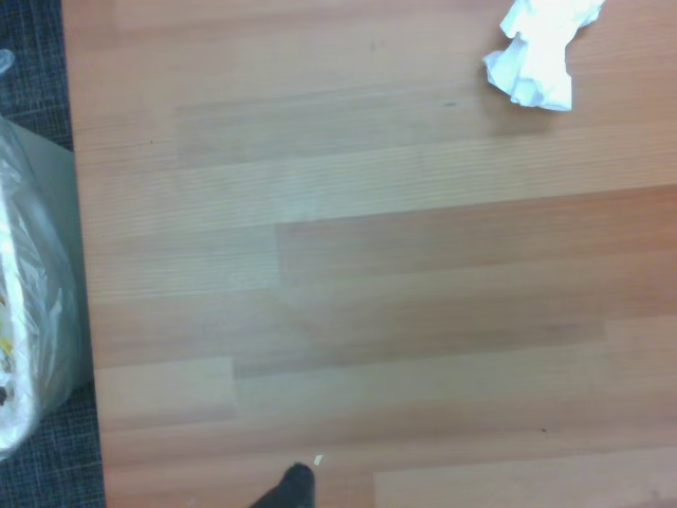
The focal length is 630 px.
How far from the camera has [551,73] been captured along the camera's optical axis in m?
0.40

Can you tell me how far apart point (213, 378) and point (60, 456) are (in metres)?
0.85

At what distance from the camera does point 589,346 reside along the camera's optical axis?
422 mm

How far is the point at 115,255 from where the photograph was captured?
425mm

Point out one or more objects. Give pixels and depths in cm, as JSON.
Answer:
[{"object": "tissue", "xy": [541, 52], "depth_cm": 39.8}]

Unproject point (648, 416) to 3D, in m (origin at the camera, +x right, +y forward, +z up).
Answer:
(0.198, 0.420, -0.104)

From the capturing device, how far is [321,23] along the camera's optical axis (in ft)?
1.41

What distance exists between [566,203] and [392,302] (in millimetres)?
133

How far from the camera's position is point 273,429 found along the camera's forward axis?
420mm

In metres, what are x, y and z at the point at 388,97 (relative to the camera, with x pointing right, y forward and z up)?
(0.028, 0.429, 0.108)

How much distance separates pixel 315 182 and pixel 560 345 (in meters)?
0.20

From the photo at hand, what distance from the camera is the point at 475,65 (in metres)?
0.43

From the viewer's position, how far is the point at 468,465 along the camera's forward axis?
1.372 feet

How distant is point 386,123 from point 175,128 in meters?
0.14

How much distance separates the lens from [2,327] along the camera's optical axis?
517 mm
